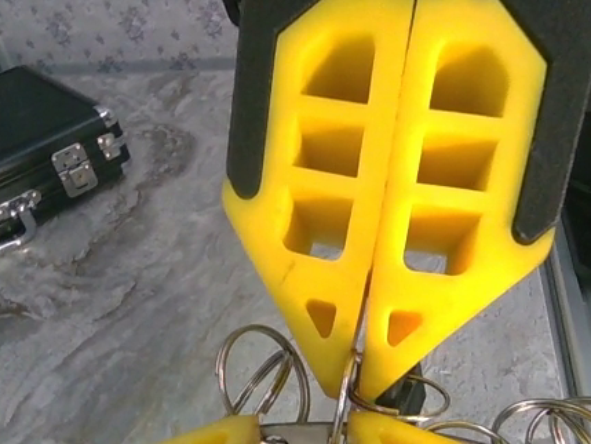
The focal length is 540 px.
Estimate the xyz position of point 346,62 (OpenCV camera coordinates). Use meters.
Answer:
(0.008, -0.025, 0.088)

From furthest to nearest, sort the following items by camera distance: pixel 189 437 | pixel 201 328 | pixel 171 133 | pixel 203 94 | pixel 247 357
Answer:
pixel 203 94 → pixel 171 133 → pixel 201 328 → pixel 247 357 → pixel 189 437

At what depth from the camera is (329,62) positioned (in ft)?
0.29

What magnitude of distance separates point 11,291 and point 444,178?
380mm

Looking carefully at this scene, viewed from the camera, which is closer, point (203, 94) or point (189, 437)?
point (189, 437)

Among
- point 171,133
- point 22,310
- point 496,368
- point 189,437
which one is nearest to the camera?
point 189,437

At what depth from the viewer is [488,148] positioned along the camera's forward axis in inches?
3.16

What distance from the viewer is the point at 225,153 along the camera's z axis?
0.50m

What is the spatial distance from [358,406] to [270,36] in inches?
2.41

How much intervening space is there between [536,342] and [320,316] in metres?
0.26

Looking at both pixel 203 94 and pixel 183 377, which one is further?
pixel 203 94

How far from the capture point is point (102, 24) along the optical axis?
752 millimetres

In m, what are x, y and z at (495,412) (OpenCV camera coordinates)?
(0.102, 0.097, 0.271)

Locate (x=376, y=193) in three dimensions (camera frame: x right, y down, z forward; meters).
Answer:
(0.012, -0.004, 0.083)

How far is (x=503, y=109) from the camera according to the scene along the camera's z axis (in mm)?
79

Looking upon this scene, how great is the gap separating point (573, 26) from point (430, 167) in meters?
0.03

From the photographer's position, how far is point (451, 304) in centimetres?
8.3

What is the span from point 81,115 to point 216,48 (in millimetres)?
339

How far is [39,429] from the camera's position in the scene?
29.3 cm

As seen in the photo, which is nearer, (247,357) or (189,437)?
(189,437)

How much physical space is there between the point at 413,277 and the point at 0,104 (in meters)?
0.51

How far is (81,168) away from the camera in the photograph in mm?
438

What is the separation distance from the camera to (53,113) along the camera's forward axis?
0.46 metres
